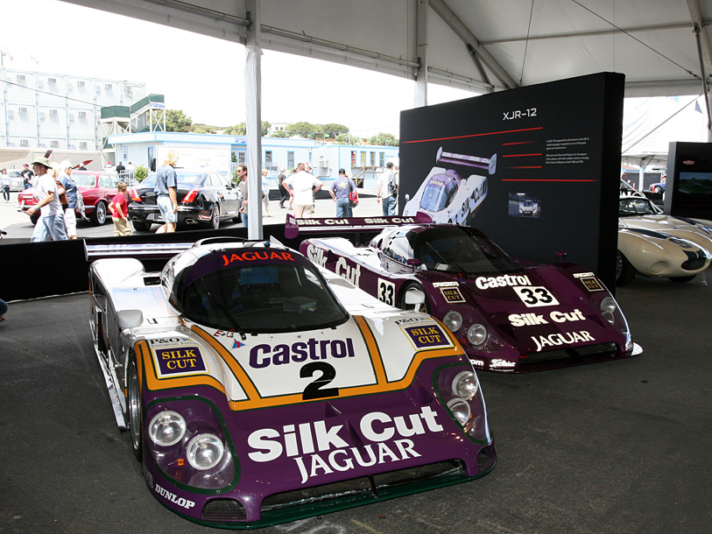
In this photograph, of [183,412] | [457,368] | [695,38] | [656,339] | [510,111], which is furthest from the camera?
[695,38]

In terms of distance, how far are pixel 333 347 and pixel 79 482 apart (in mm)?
1420

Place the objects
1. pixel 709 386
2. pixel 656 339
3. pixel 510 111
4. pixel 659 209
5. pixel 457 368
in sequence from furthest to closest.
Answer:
1. pixel 659 209
2. pixel 510 111
3. pixel 656 339
4. pixel 709 386
5. pixel 457 368

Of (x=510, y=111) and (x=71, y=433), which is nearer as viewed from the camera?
(x=71, y=433)

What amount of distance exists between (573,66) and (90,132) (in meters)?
17.3

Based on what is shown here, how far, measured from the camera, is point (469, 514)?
2.79m

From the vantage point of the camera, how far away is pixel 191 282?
3.98 metres

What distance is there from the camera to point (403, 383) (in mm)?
3236

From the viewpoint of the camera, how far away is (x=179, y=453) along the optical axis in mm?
2723

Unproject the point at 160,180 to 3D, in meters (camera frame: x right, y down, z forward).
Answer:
(-3.23, -1.43, 10.44)

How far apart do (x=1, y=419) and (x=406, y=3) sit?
38.5 feet

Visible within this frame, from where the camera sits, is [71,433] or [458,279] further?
[458,279]

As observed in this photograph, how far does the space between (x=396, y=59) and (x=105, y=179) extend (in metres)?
6.97

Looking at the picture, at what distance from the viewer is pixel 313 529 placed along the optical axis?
2.70m

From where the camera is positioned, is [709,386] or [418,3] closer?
[709,386]

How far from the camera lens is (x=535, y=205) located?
320 inches

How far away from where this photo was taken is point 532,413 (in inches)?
157

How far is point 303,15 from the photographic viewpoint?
35.6 ft

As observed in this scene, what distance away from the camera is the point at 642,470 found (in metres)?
3.20

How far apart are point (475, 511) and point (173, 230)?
9484 millimetres

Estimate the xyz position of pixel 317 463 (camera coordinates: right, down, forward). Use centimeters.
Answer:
(-17, 86, 271)

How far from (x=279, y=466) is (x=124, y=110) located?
22164 millimetres

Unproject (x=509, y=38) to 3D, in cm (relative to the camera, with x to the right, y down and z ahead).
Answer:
(372, -556, 1494)
